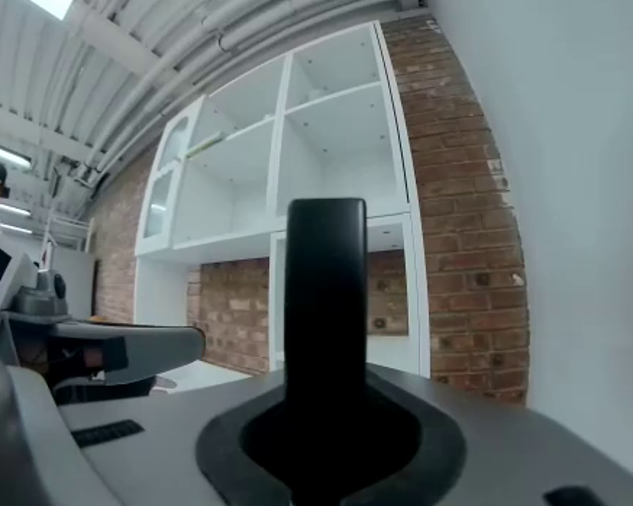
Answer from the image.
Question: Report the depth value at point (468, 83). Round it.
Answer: ~57 centimeters.

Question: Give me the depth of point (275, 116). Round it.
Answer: ~51 centimeters.

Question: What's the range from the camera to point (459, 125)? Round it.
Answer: ~57 centimeters.

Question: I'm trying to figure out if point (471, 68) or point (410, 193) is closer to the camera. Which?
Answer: Point (410, 193).

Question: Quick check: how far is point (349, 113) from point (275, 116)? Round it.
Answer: ~19 centimeters.

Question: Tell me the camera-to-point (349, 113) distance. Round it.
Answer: ~49 centimeters.

